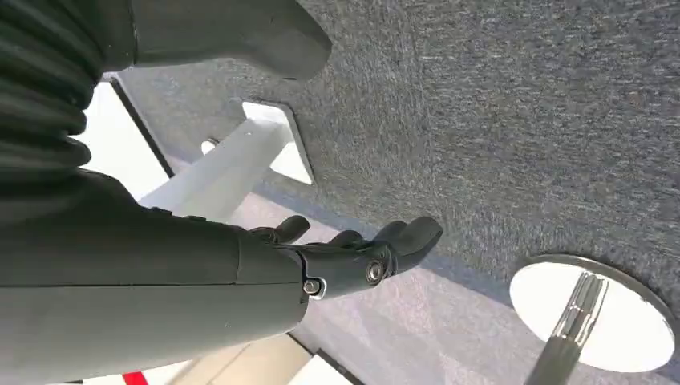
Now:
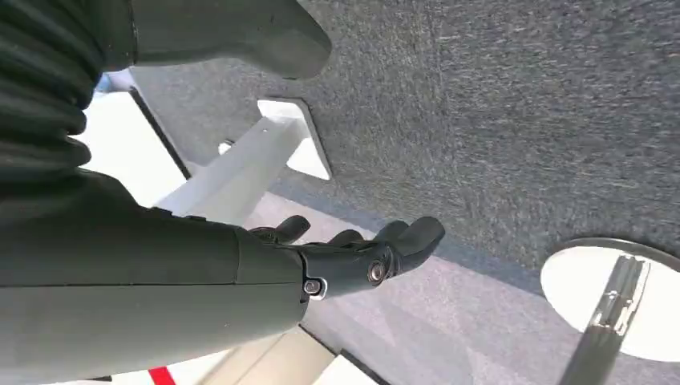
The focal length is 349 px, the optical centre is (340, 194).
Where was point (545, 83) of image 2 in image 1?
[519, 108]
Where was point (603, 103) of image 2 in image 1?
[571, 131]
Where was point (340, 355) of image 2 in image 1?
[316, 355]
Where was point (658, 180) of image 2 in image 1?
[617, 205]
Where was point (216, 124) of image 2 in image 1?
[199, 122]
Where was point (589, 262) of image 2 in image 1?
[554, 277]
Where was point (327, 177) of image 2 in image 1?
[310, 182]
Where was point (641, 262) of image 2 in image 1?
[600, 280]
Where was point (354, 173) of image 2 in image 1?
[336, 179]
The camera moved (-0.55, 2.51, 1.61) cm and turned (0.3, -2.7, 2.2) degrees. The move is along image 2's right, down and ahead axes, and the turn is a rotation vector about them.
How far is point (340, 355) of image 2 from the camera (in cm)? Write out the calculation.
Same point in image 1: (316, 355)
Lens distortion: small
Without the rotation = (316, 355) rotated by (-0.3, 2.7, -2.2) degrees = (339, 357)
Parallax in y = 357 − 355 = 2 px, too small to triangulate
Estimated depth ≈ 247.0 cm
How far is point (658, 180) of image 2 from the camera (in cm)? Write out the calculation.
Same point in image 1: (617, 205)
Lens distortion: small
Without the rotation = (617, 205) rotated by (-0.3, 2.7, -2.2) degrees = (645, 196)
Parallax in y = 196 − 180 = 16 px
Pixels from centre = 196 − 194 = 2 px
Depth = (focal length × move down − pixels from centre × move ahead) ÷ parallax = (349 × 2.51 − 2 × 1.61) ÷ 16 = (875.99 − 3.22) ÷ 16 = 872.77 ÷ 16 = 54.5 cm
